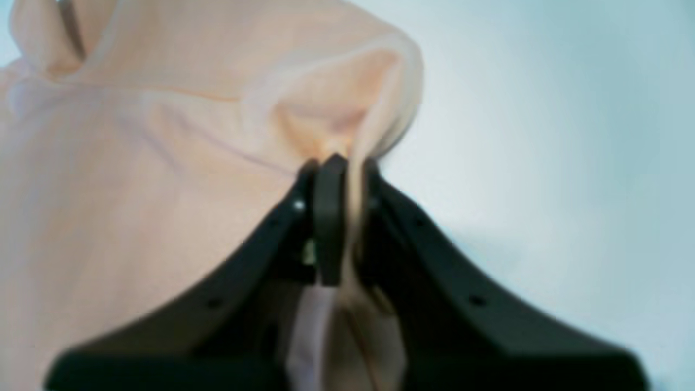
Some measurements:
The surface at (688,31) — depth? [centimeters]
13.1 cm.
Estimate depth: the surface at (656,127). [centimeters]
12.5 cm.
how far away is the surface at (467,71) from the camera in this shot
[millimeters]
148 mm.
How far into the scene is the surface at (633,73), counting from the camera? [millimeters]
131 mm.
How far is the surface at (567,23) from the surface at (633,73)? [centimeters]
3.8 cm.
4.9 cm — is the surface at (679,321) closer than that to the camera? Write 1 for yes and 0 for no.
0
